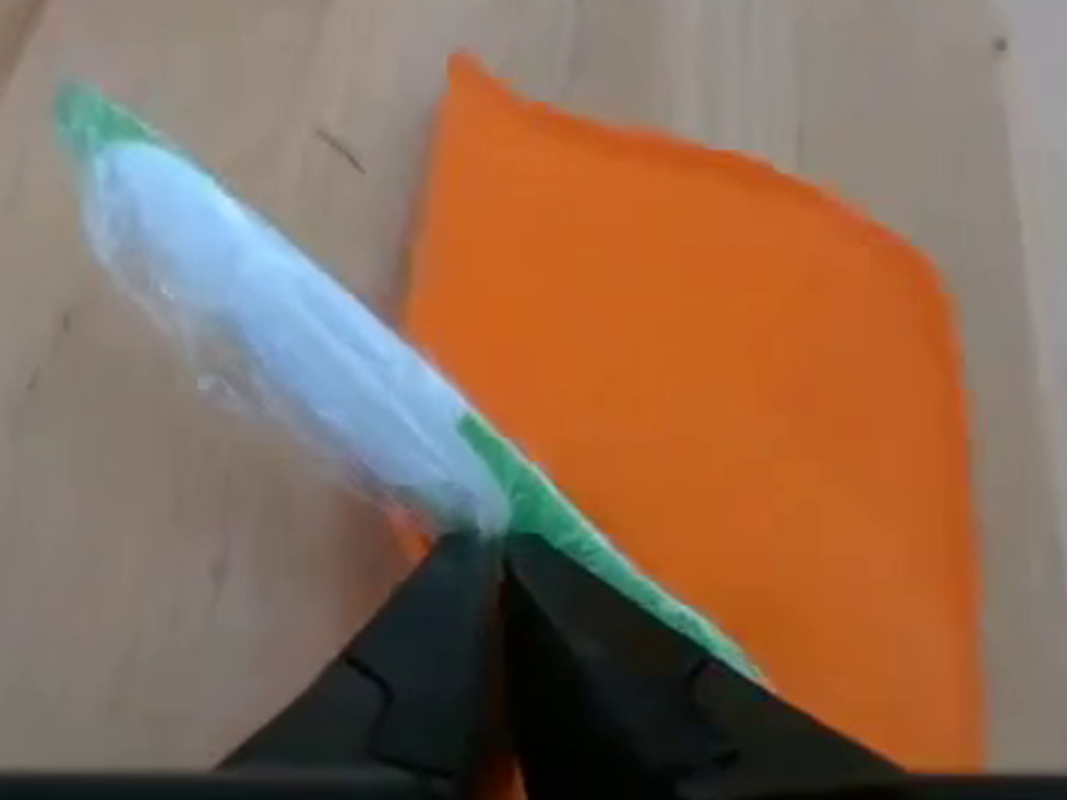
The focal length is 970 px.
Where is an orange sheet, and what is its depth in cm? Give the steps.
Location: (684, 325)
Endpoints: (445, 102), (975, 588)
Apparent size = √((975 − 445)² + (588 − 102)²) = 719 px
Actual size ≈ 11.8 cm
Depth = focal length × actual size / apparent size = 970 × 11.8 / 719 = 15.9 cm
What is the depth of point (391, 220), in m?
0.160
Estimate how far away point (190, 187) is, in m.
0.141
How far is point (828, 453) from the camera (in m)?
0.154
